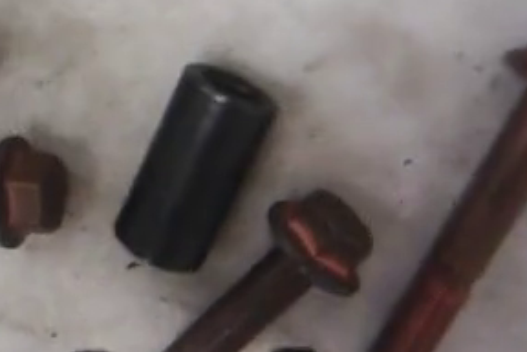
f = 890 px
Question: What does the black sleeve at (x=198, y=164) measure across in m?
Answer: 0.017

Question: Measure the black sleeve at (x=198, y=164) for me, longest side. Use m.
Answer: 0.037

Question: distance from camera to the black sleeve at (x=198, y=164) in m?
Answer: 0.150

